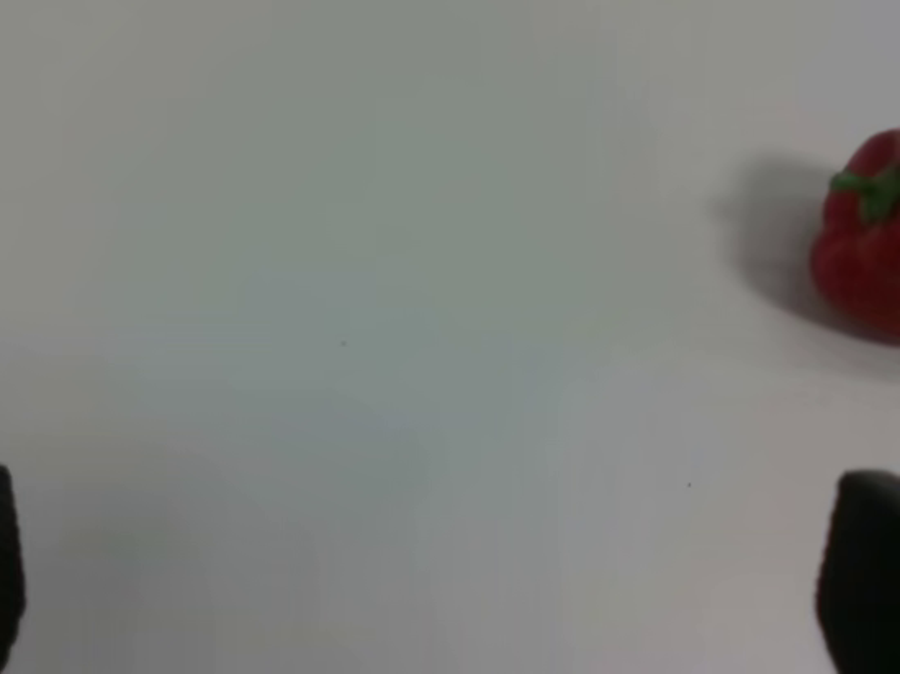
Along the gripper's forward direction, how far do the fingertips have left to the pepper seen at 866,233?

Estimated 24.9 cm.

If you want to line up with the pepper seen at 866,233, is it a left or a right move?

I'd say right.

